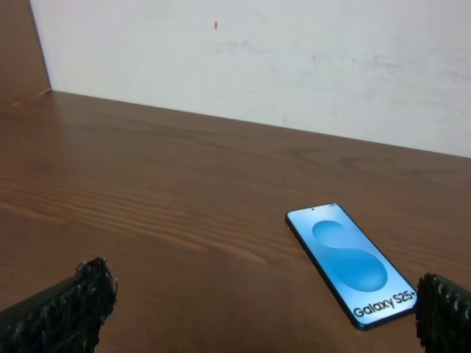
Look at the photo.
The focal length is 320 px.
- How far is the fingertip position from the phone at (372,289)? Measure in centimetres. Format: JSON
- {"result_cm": 23.7}
